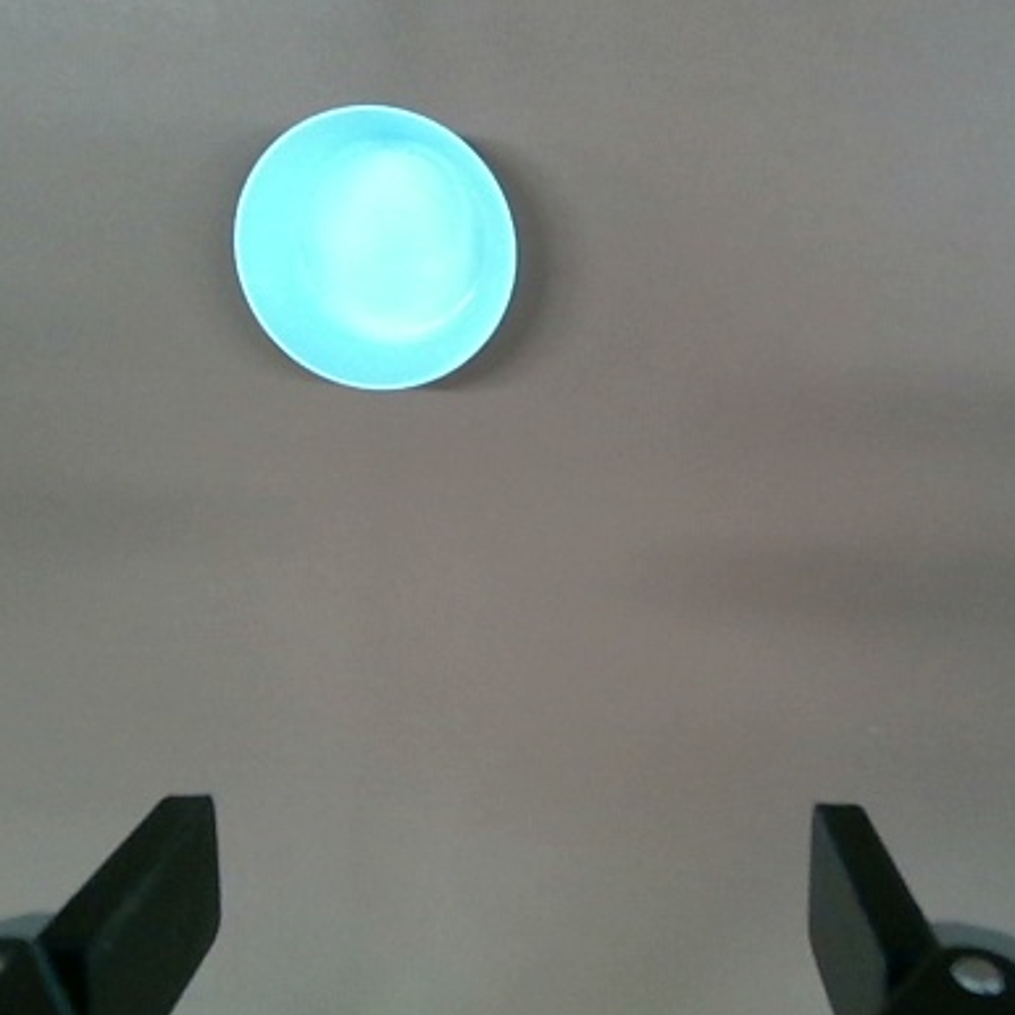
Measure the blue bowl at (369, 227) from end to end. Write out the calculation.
Real size ≈ 12.1 cm
Opposite edges: (374, 106), (374, 387)
Size in pixels = 387 − 106 = 281 px
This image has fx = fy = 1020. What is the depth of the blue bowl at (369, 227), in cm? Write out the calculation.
Depth = focal length × real size / size in pixels = 1020 × 12.1 / 281 = 43.9 cm
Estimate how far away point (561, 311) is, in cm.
48.1
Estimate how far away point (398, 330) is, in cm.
47.7
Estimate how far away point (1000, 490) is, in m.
0.51
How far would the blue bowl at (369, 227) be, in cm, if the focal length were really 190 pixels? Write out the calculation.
Depth = focal length × real size / size in pixels = 190 × 12.1 / 281 = 8.2 cm
